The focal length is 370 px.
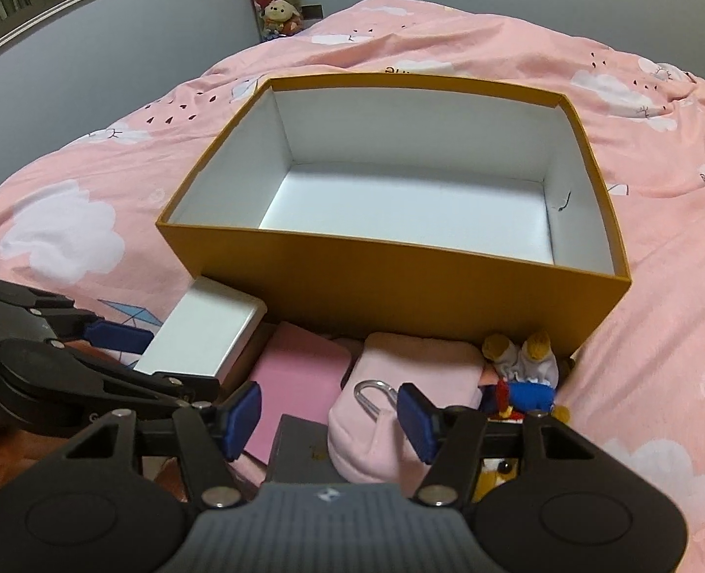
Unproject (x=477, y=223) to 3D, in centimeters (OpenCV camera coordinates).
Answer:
(11.8, -6.1, 33.2)

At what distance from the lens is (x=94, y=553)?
3.3 cm

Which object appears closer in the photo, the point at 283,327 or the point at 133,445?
the point at 133,445

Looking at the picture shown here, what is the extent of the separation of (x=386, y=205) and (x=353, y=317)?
0.15 m

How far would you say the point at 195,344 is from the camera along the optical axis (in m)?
0.22

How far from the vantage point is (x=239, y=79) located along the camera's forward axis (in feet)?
1.69

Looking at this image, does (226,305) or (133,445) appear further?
(226,305)

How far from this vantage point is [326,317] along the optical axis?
0.27 metres

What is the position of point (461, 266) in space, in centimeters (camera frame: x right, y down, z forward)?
(5.6, -1.1, 18.2)

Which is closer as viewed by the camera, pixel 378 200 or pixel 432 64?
pixel 378 200

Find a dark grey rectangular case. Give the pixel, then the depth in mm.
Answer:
(300, 455), 188 mm

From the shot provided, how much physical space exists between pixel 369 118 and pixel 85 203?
0.944ft

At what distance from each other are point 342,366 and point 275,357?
0.05 metres

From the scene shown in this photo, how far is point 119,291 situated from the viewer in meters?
0.25

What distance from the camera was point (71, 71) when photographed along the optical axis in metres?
0.86

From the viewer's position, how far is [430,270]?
19.2 cm

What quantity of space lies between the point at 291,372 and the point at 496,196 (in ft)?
0.85

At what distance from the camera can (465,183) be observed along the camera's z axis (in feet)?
1.18
